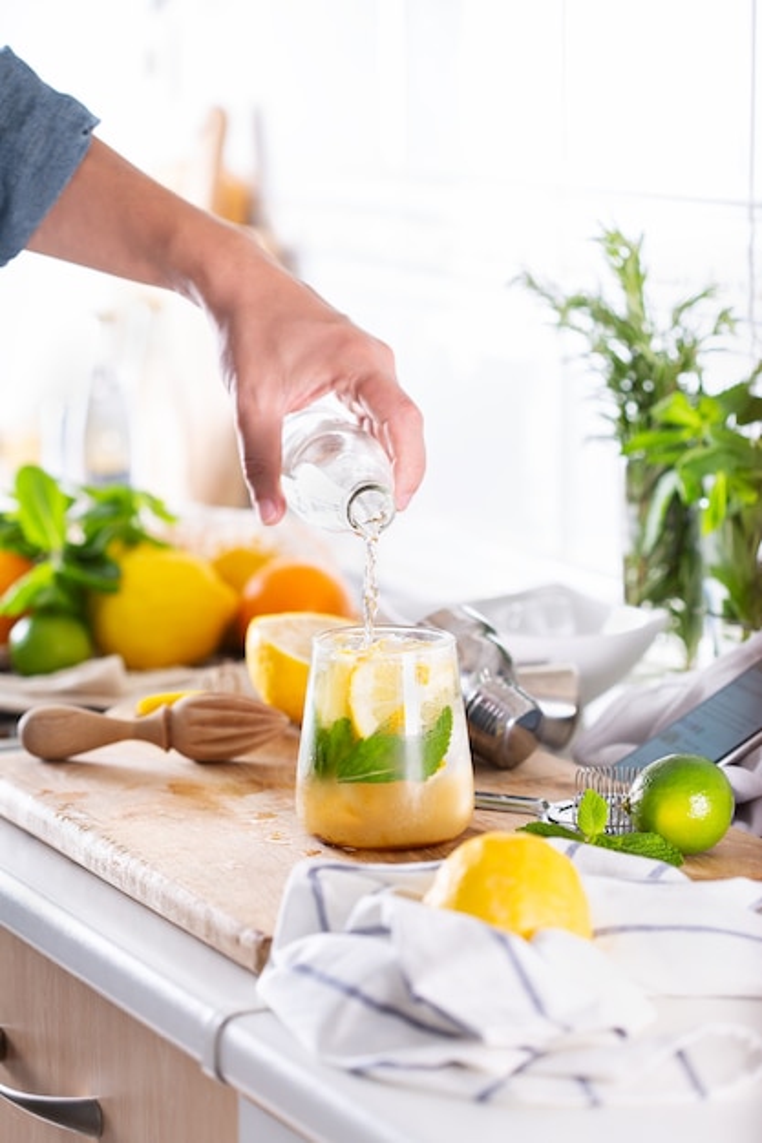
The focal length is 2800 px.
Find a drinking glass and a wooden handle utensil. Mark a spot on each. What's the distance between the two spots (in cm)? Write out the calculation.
Drinking glass: at (384, 740), depth ≈ 136.9 cm
Wooden handle utensil: at (159, 727), depth ≈ 154.9 cm
Offset across the image ≈ 12.4 cm
Depth offset = 154.9 − 136.9 = 18.0 cm
Total distance = √(offset across the image² + depth offset²) = √(12.4² + 18.0²) = 21.9 cm
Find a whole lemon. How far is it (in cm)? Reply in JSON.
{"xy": [512, 884], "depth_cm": 120.4}
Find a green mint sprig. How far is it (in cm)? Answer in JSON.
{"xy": [603, 838], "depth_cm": 134.6}
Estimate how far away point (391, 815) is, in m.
1.376
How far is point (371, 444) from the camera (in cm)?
152.4
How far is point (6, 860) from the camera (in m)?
1.442
